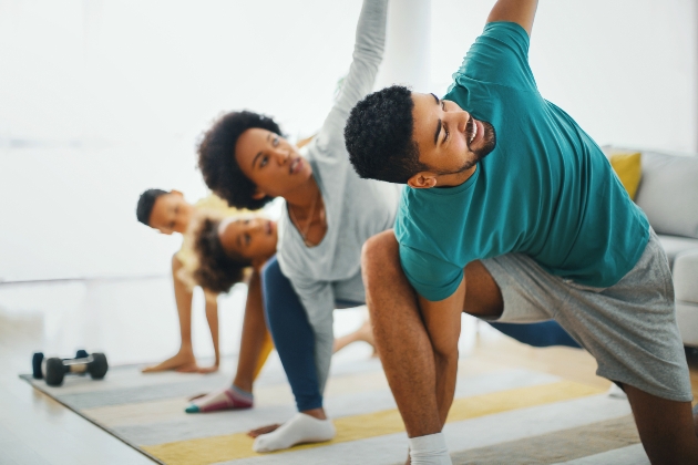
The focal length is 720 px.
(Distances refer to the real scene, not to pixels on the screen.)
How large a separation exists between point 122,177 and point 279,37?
1545 mm

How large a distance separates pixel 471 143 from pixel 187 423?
1264 mm

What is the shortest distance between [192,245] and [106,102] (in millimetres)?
2698

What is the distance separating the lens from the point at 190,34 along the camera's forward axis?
5.15 metres

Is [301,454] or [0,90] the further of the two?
[0,90]

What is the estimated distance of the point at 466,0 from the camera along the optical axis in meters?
4.25

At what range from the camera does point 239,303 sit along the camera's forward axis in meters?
4.50

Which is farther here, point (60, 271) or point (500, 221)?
point (60, 271)

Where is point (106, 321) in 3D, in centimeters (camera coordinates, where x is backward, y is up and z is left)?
(-373, -46, 125)

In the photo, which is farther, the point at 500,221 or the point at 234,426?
the point at 234,426

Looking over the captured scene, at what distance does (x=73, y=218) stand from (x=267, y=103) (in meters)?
1.58

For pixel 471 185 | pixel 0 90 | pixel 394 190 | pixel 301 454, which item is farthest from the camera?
pixel 0 90

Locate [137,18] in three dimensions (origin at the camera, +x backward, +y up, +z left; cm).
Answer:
(-502, 149, 146)

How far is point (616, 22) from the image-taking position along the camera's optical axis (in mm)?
3916

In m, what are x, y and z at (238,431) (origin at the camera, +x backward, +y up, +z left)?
(-2.04, -0.56, 0.31)

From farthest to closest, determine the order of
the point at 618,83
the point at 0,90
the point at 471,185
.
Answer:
the point at 0,90 > the point at 618,83 > the point at 471,185

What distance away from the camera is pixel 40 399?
2.36m

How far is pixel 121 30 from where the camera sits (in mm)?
4988

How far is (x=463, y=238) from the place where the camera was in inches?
56.8

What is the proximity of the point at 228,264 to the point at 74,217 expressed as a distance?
2.70 meters

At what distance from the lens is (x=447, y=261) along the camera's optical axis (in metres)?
1.43

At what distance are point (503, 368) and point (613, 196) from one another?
57.3 inches

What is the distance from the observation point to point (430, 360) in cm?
149
